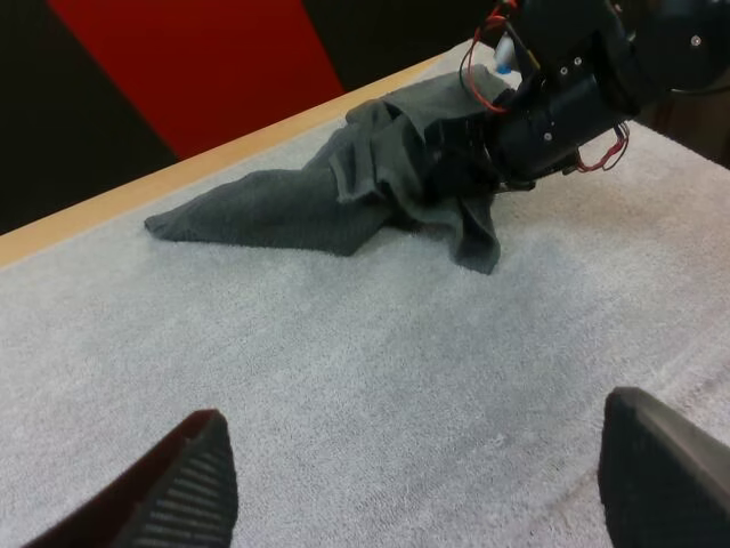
(1) Quick one: the spot at pixel (x=383, y=34) or the spot at pixel (x=574, y=174), which is farther out from the camera?
Solution: The spot at pixel (x=383, y=34)
(2) How far into the scene is the spot at pixel (x=557, y=268), counting from the camera (cm)? No need to be exact.
Solution: About 57 centimeters
(3) For this image, is the towel at (x=343, y=194) less than 35 centimeters away from the camera?
Solution: No
(4) Which has more distance from the camera: the spot at pixel (x=40, y=285) or the spot at pixel (x=193, y=530)?
Solution: The spot at pixel (x=40, y=285)
(5) What depth does the camera see the spot at pixel (x=622, y=307) at (cm)? No need to be exact.
Solution: About 54 centimeters
(6) Is the spot at pixel (x=342, y=167) at less than 20 centimeters from the camera?
Solution: No
(7) Distance of the towel at (x=343, y=194) relative to the spot at pixel (x=342, y=167) (cm)? No need to be exact.
Solution: About 3 centimeters
